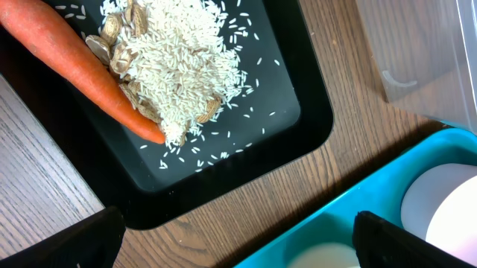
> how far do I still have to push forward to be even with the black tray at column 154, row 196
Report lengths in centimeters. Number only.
10.1
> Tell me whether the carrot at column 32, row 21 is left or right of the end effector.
left
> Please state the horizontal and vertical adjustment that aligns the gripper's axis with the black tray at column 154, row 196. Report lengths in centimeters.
7.7 to the left and 7.4 down
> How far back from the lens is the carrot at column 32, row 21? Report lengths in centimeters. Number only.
14.5
